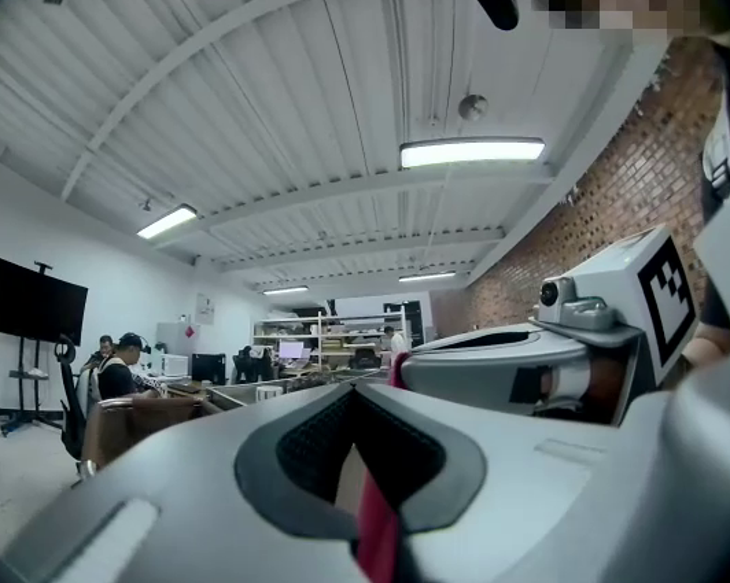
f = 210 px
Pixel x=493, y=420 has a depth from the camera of 67mm.
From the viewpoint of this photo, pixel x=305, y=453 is 75mm away.
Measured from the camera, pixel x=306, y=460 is 75mm away.
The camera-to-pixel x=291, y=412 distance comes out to 81mm.
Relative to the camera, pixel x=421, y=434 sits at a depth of 68mm.
